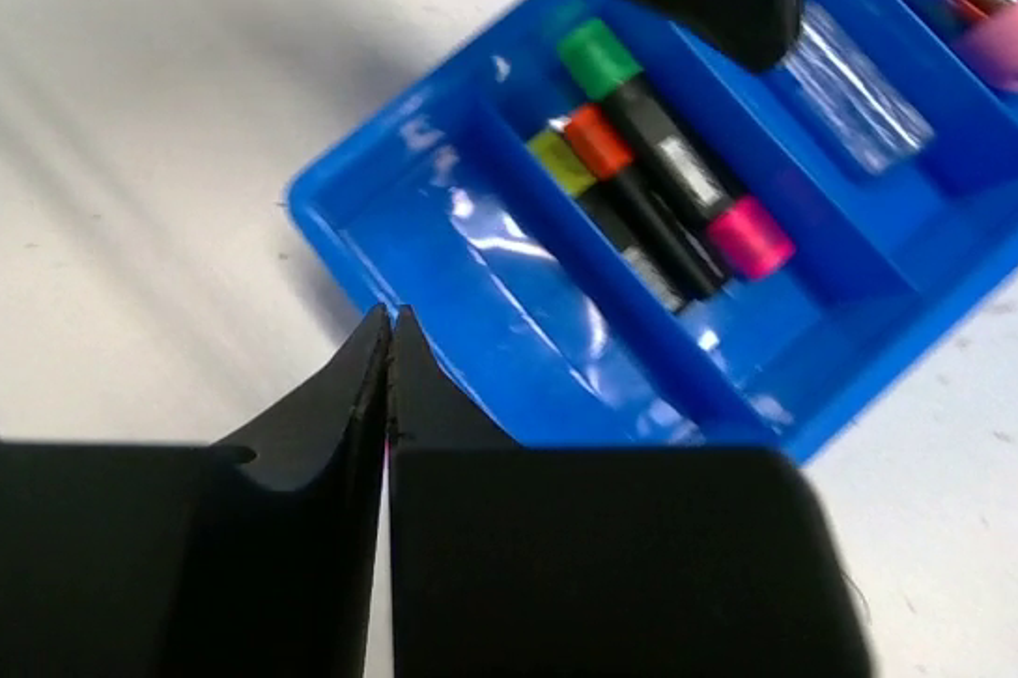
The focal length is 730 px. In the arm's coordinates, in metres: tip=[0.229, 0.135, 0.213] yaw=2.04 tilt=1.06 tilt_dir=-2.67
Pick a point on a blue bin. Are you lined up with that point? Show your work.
Blue bin: at (432, 211)
Where the gripper would land if it went straight down: (412, 349)
Offset right in the image ≈ 0.008 m
Offset up in the image ≈ 0.065 m
Image right, in the arm's axes = (cos(yaw), sin(yaw)) = (cos(2.04), sin(2.04)) = (-0.452, 0.892)
Image up, in the arm's axes = (-sin(yaw), cos(yaw)) = (-0.892, -0.452)
Move = offset right · image right + offset up · image up = 0.008 · (-0.452, 0.892) + 0.065 · (-0.892, -0.452) = (-0.062, -0.022) m
New position = tip + move = (0.229, 0.135) + (-0.062, -0.022) = (0.167, 0.113) m
Distance to move = √((-0.062)² + (-0.022)²) = 0.066 m
Lined up (within 0.02 m)? 0.066 ≥ 0.02, so no
